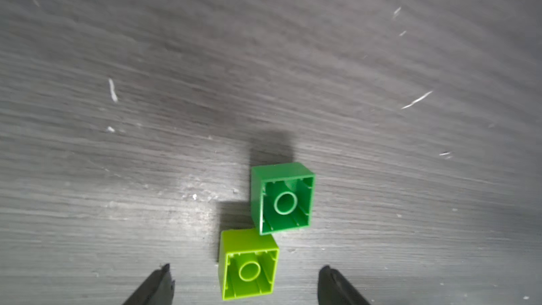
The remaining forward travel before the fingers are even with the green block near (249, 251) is 2.7 cm.
